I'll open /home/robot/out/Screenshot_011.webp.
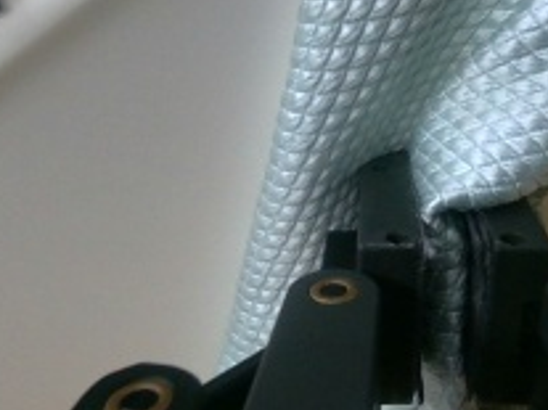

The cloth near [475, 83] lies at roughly 3.4 inches from the camera.
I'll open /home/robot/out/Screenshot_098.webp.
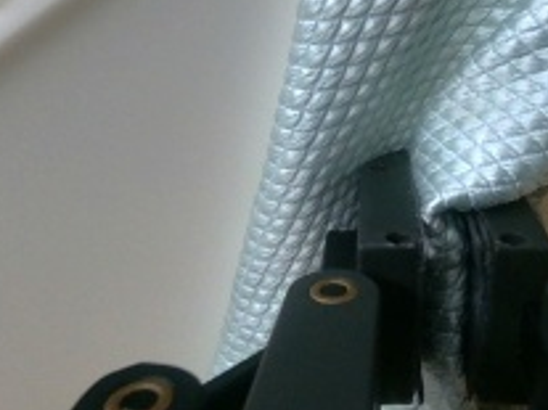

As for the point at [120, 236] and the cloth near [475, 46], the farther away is the point at [120, 236].
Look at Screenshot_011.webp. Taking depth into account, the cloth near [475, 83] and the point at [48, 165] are 2.7 inches apart.
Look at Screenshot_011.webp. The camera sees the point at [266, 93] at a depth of 3.7 inches.
